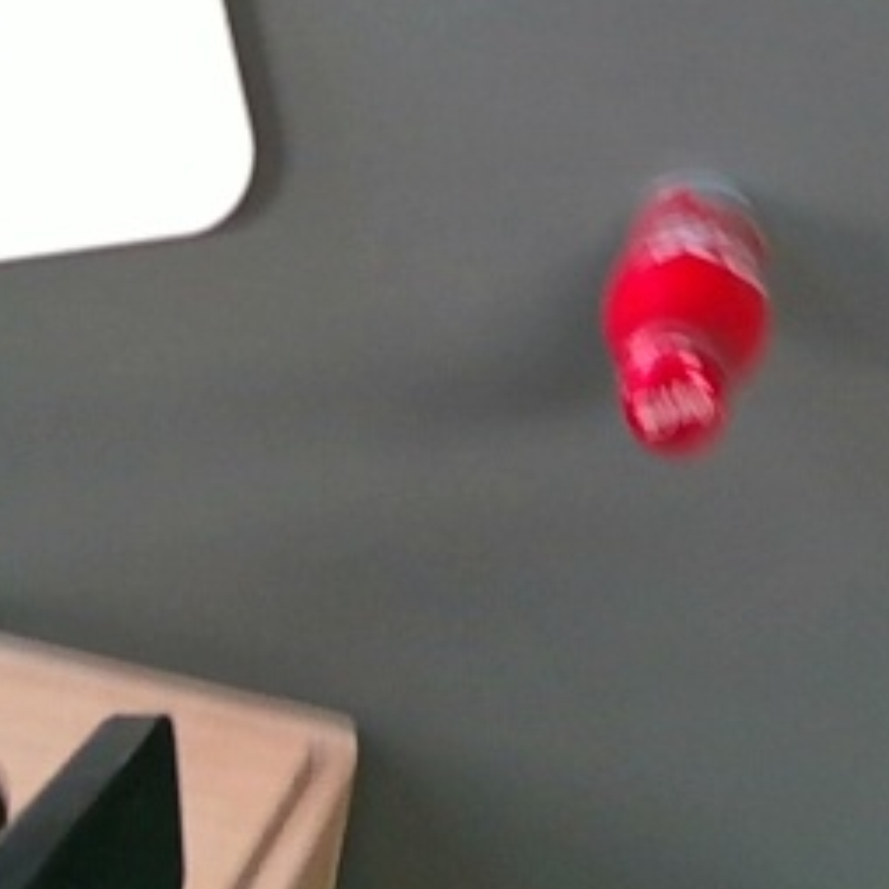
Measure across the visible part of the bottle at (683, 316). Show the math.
Actual span ~ 5.0 cm
Edge pixels: (603, 316), (768, 316)
Span in pixels = 768 - 603 = 165 px
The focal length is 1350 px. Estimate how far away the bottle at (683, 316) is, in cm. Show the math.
Depth = focal length * actual span / span in pixels = 1350 * 5.0 / 165 = 40.9 cm
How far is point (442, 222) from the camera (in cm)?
52.2
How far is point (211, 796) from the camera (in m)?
0.51
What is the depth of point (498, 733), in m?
0.57
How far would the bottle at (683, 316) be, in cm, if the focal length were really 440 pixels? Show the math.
Depth = focal length * actual span / span in pixels = 440 * 5.0 / 165 = 13.3 cm
